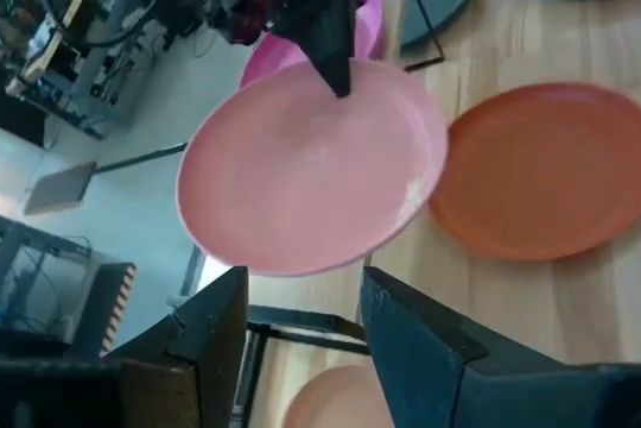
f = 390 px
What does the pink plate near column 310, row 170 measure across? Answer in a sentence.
Side to side, the width of the pink plate near column 310, row 170 is about 195 millimetres.

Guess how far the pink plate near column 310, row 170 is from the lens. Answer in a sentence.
The distance from the camera to the pink plate near column 310, row 170 is 308 millimetres.

